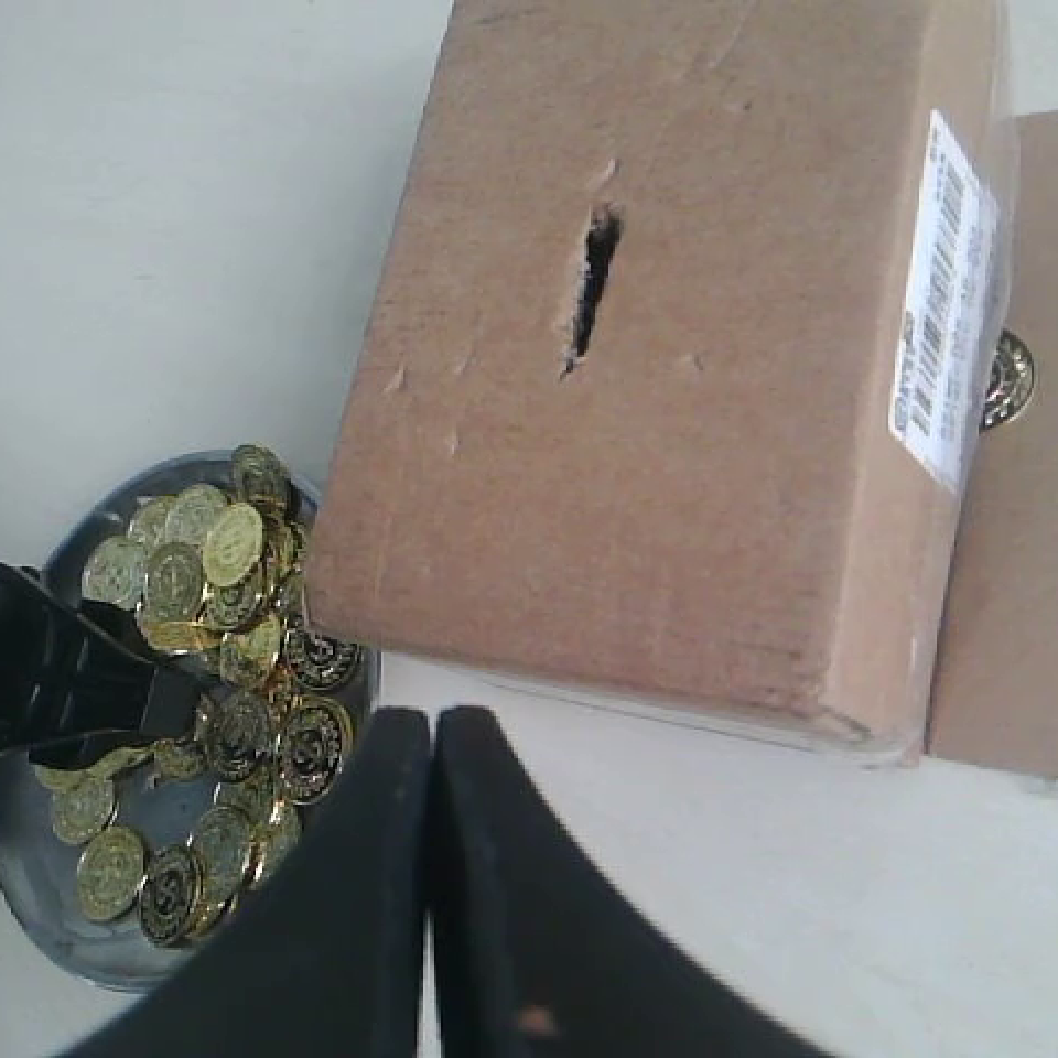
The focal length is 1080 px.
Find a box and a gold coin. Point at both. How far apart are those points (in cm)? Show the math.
Box: at (622, 474), depth ≈ 24.2 cm
Gold coin: at (113, 860), depth ≈ 42.1 cm
Offset in the image plane ≈ 22.0 cm
Depth offset = 42.1 − 24.2 = 17.9 cm
Total distance = √(offset in the image plane² + depth offset²) = √(22.0² + 17.9²) = 28.4 cm
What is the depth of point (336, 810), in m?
0.092
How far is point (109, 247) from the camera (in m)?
0.569
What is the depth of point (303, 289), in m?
0.481
